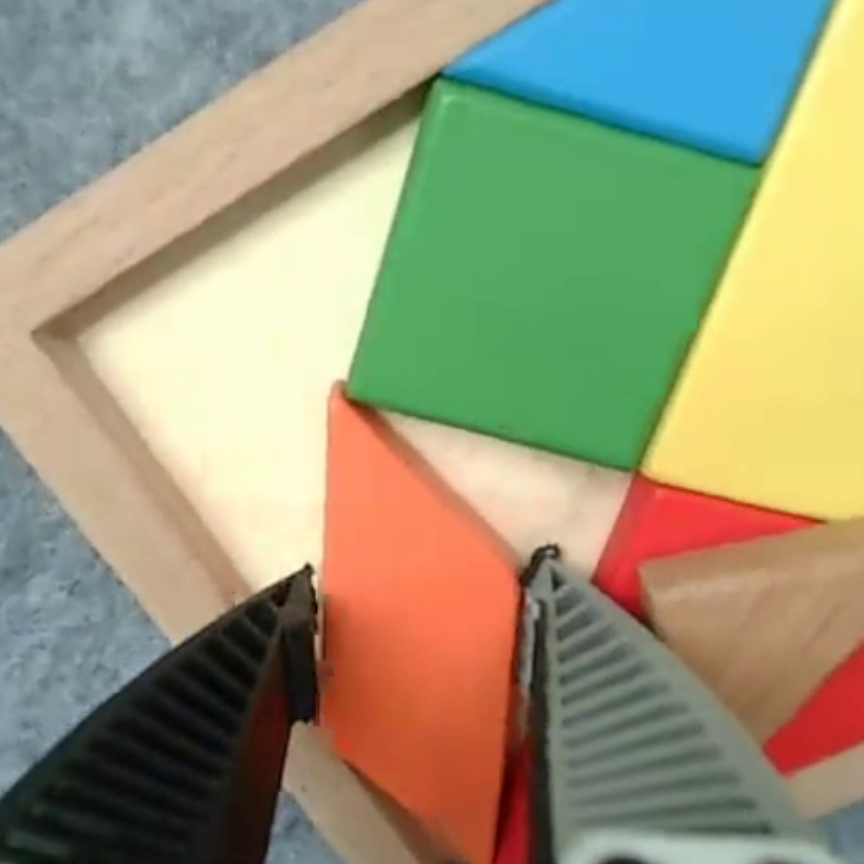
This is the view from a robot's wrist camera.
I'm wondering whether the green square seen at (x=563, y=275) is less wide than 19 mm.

no

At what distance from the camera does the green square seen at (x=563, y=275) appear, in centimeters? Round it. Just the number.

10

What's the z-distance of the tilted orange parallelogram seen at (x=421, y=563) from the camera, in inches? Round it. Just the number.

5

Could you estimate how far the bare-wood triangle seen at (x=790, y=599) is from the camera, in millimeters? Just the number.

107

